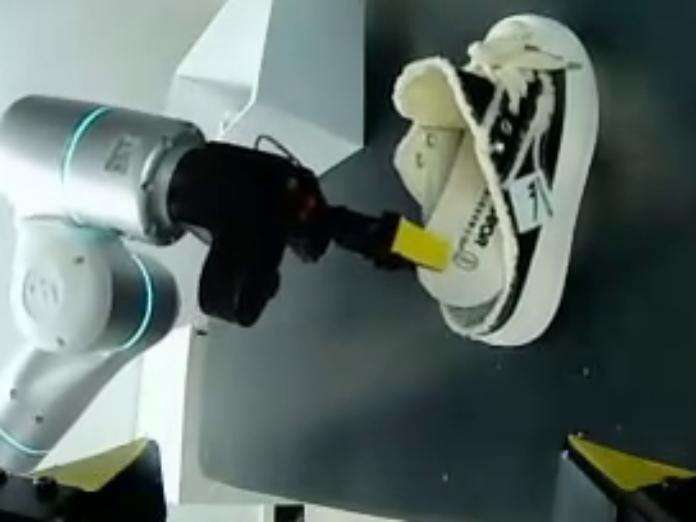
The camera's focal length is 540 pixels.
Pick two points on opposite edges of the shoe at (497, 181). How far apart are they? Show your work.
Actual size ≈ 13.1 cm
Endpoints: (403, 185), (587, 178)
Size in the image = √((587 - 403)² + (185 - 178)²) = 184 px
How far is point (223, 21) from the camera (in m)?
0.76
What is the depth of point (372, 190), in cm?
56.8
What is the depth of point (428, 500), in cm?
40.8
